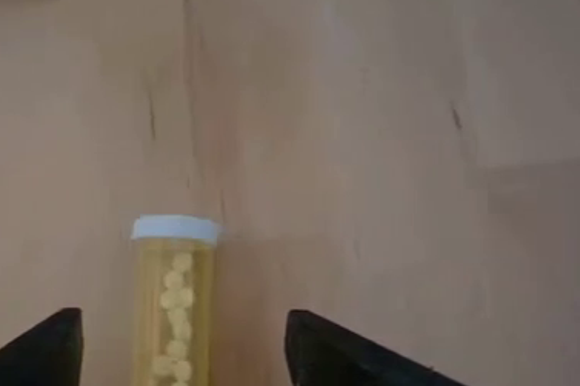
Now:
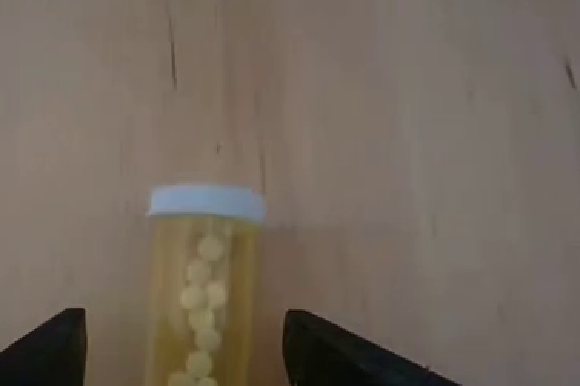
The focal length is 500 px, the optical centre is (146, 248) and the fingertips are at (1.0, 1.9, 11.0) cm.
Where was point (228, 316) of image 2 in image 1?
[195, 313]
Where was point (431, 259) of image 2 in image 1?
[357, 266]
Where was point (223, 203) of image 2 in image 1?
[189, 229]
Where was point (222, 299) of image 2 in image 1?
[191, 300]
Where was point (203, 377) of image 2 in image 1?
[179, 360]
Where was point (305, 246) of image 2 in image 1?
[260, 258]
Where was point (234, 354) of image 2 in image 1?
[199, 341]
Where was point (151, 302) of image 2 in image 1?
[136, 305]
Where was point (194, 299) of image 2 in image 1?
[170, 301]
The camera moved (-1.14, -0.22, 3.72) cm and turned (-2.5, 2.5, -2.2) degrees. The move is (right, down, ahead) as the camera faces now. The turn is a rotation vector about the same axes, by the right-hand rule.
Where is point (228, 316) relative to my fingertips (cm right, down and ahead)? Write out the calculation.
Match in image 1: (195, 313)
Lens distortion: small
Without the rotation = (195, 313) rotated by (2.5, -2.5, 2.2) degrees = (171, 292)
Parallax in x = 171 − 228 = -57 px
Pixels from centre = 171 − 146 = 25 px
Depth = (focal length × move right − pixels from centre × move ahead) / parallax = (500 × (-1.14) − 25 × 3.72) / (-57) = (-570 − 93) / (-57) = -663 / (-57) = 11.6 cm
Right of the camera = (x − centre x) × depth / focal length = (228 − 146) × 11.6 / 500 = 1.9 cm
Down from the camera = (y − centre y) × depth / focal length = (316 − 248) × 11.6 / 500 = 1.6 cm
Offset = (right, down, depth) − fingertips = (1.9, 1.6, 11.6) − (1.0, 1.9, 11.0) = (0.9, -0.3, 0.6) cm
Between the fingers? maybe
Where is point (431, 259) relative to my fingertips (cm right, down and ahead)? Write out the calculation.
Match in image 1: (357, 266)
Lens distortion: small
Without the rotation = (357, 266) rotated by (2.5, -2.5, 2.2) degrees = (331, 252)
Parallax in x = 331 − 431 = -100 px
Pixels from centre = 331 − 146 = 185 px
Depth = (focal length × move right − pixels from centre × move ahead) / parallax = (500 × (-1.14) − 185 × 3.72) / (-100) = (-570 − 688.2) / (-100) = -1258.2 / (-100) = 12.6 cm
Right of the camera = (x − centre x) × depth / focal length = (431 − 146) × 12.6 / 500 = 7.2 cm
Down from the camera = (y − centre y) × depth / focal length = (259 − 248) × 12.6 / 500 = 0.3 cm
Offset = (right, down, depth) − fingertips = (7.2, 0.3, 12.6) − (1.0, 1.9, 11.0) = (6.2, -1.6, 1.6) cm
Between the fingers? no
